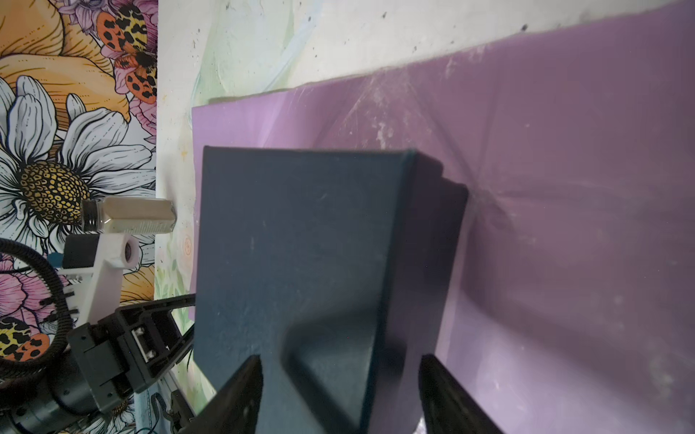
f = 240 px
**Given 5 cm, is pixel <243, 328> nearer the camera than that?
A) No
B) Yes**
A

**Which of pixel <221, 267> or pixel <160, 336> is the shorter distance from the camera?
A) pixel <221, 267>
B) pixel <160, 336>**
A

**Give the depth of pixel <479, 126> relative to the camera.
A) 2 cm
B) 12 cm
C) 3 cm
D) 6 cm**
B

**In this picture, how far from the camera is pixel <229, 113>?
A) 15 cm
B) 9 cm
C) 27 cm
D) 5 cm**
C

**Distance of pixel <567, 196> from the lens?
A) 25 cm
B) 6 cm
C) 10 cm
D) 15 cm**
C

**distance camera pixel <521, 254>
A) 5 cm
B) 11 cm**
B

